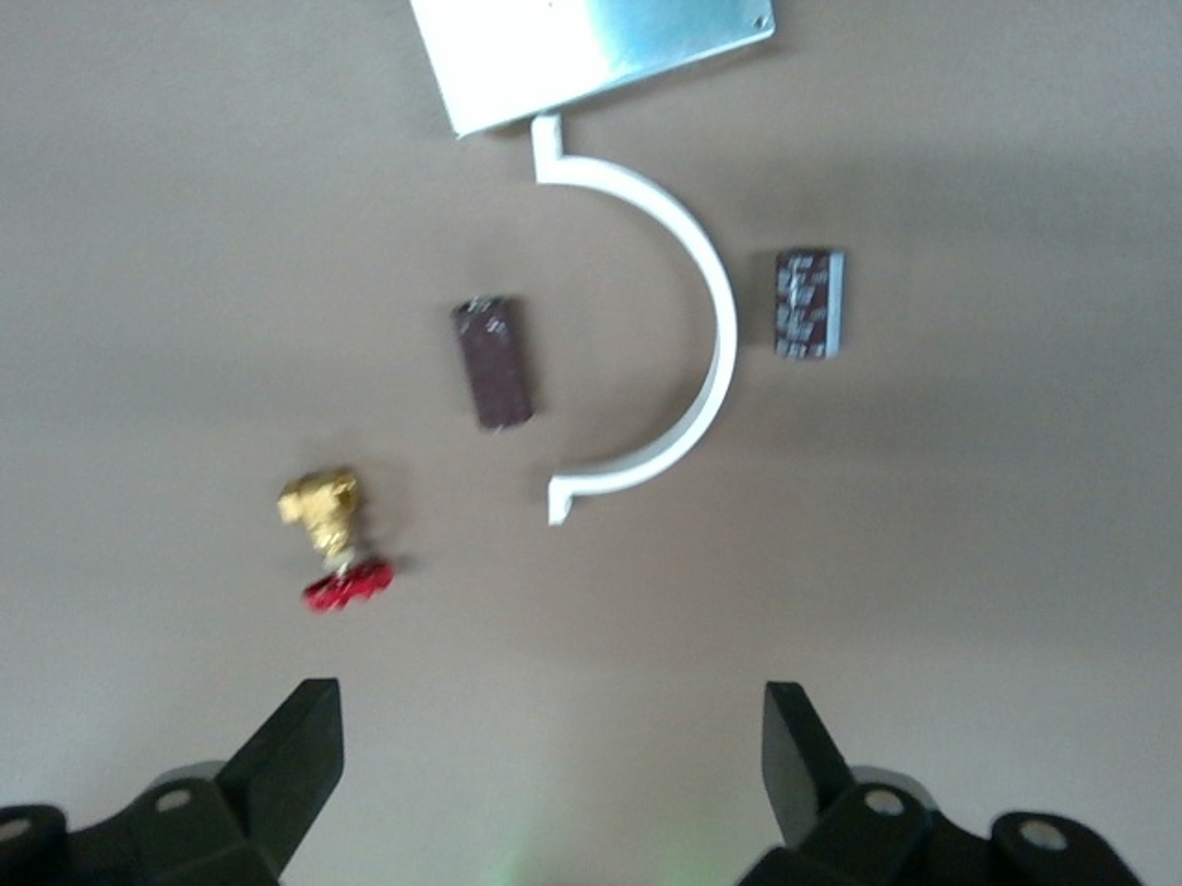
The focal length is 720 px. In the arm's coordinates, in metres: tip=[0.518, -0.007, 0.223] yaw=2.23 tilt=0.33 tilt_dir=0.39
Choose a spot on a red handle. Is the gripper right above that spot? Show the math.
Red handle: pixel (348, 587)
Spot straight below the gripper: (614, 397)
Gap right in the image ≈ -0.149 m
Gap up in the image ≈ -0.103 m
Image right, in the arm's axes = (cos(yaw), sin(yaw)) = (cos(2.23), sin(2.23)) = (-0.612, 0.790)
Image up, in the arm's axes = (-sin(yaw), cos(yaw)) = (-0.790, -0.612)
Move = gap right × image right + gap up × image up = -0.149 × (-0.612, 0.790) + (-0.103) × (-0.790, -0.612) = (0.173, -0.055) m
Target = tip + move = (0.518, -0.007) + (0.173, -0.055) = (0.691, -0.062) m
Length of the move = √(0.173² + (-0.055)²) = 0.182 m
Lined up (within 0.02 m)? 0.182 ≥ 0.02, so no
